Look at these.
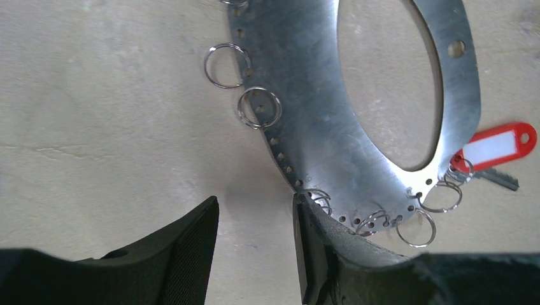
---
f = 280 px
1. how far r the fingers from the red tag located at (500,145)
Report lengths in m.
0.146
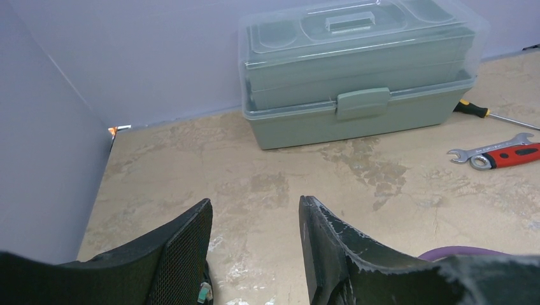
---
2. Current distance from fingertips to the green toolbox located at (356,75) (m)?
0.386
